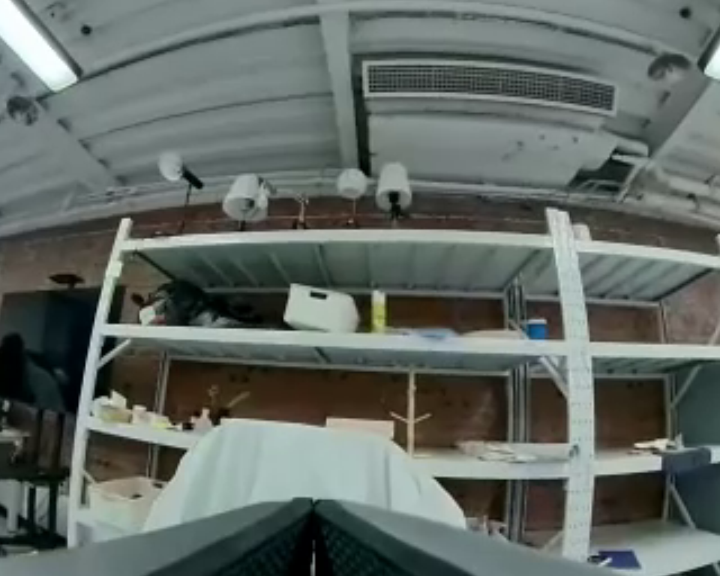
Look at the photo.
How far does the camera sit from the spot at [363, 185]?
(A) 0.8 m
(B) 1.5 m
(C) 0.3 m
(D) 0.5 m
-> B
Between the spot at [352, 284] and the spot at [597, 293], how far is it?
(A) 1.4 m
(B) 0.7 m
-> A
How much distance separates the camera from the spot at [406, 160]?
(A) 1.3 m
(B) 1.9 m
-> B
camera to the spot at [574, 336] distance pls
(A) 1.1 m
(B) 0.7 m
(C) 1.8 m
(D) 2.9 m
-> A
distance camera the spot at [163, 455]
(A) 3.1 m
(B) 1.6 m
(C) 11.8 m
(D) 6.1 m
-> B
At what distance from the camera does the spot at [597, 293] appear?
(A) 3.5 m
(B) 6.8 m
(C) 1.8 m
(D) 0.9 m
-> C
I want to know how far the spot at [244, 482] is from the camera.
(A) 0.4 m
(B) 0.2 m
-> A
